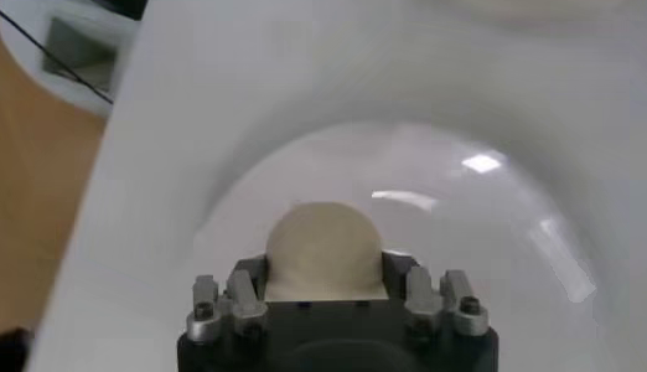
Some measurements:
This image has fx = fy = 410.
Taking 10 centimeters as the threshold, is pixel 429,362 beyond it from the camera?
yes
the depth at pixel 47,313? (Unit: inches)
13.3 inches
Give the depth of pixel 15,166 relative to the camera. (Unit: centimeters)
113.7 centimeters
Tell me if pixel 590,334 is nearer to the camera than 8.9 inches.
no
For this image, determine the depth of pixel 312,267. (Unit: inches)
8.5 inches
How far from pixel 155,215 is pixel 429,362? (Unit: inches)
10.6 inches
